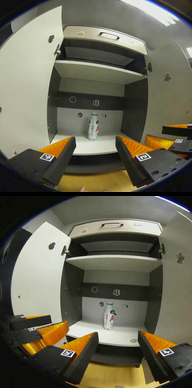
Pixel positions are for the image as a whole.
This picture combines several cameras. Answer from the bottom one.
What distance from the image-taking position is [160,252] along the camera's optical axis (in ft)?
0.830

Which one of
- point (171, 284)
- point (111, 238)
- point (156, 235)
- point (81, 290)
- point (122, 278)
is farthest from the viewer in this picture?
point (81, 290)

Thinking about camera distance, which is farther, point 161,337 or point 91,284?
point 91,284

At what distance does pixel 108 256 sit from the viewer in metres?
0.354

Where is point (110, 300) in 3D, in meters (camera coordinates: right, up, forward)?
(0.101, -0.068, 0.601)

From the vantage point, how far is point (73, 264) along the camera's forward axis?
50.2cm

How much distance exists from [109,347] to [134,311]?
0.395 m

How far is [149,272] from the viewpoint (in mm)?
499

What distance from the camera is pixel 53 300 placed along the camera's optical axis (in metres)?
0.372

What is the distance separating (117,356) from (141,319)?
368 mm

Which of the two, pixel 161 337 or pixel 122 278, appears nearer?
pixel 161 337

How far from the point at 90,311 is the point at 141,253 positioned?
645 millimetres

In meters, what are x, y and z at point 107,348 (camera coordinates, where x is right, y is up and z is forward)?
(0.056, -0.507, 0.540)

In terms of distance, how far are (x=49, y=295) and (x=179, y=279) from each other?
486mm

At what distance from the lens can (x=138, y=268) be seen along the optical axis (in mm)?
456

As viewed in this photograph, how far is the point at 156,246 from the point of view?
1.026ft

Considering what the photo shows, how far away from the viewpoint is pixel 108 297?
603mm

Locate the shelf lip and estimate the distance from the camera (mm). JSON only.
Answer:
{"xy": [121, 345], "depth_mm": 324}
